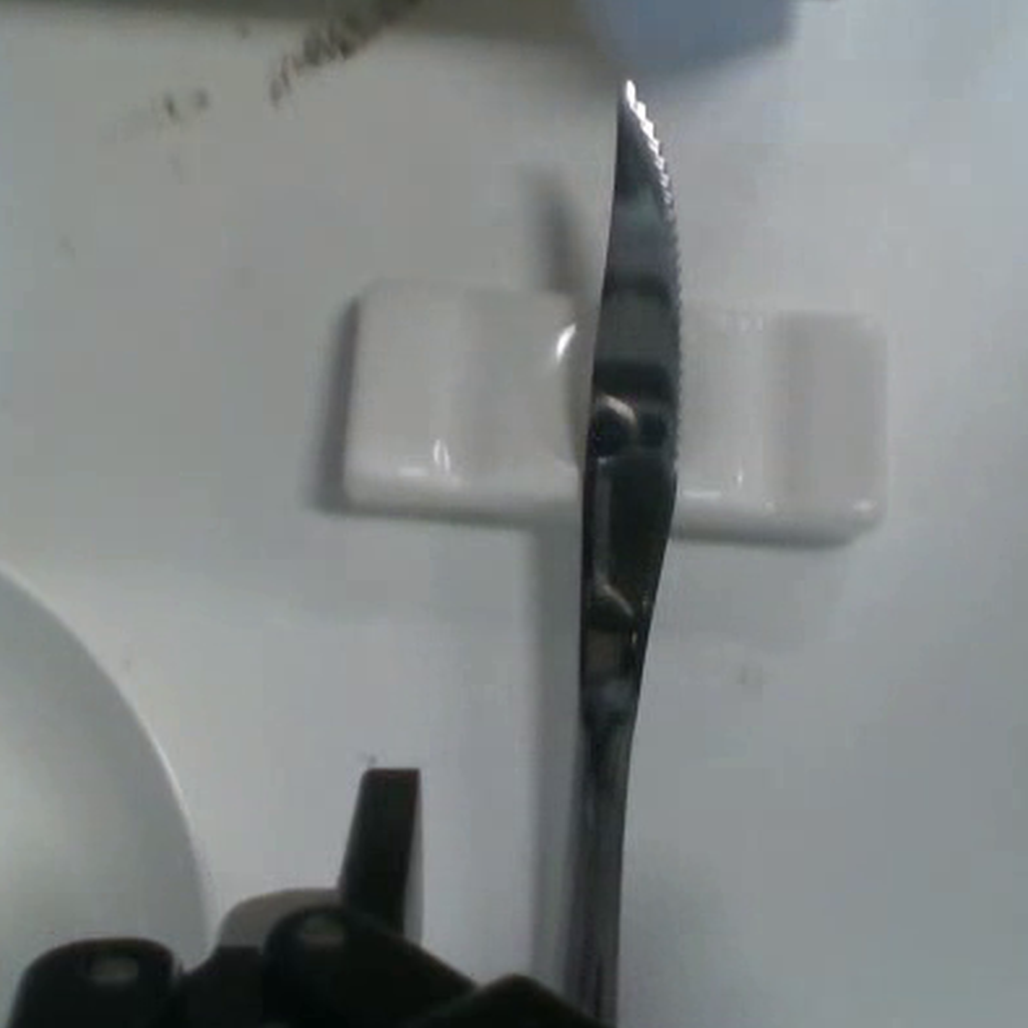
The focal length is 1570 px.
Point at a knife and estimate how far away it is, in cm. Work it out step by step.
Position in the image: (625, 456)
Edges: (582, 554), (665, 557)
Span in the image = √((665 - 582)² + (557 - 554)²) = 83 px
Actual span ≈ 1.5 cm
Depth = focal length · actual span / span in the image = 1570 · 1.5 / 83 = 28.4 cm
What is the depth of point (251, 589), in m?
0.30
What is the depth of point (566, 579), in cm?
30.3
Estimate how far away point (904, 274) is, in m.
0.31
